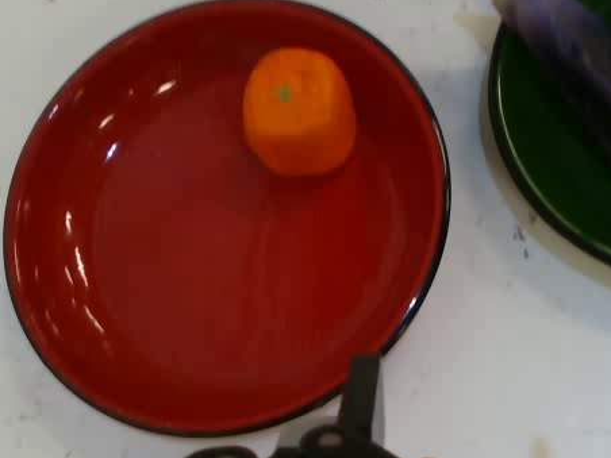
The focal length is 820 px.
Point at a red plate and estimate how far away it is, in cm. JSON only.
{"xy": [200, 292], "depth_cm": 46.0}
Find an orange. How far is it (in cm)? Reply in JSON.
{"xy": [299, 111], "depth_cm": 43.0}
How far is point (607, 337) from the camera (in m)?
0.424
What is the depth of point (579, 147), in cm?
45.4
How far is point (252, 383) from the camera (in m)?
0.439
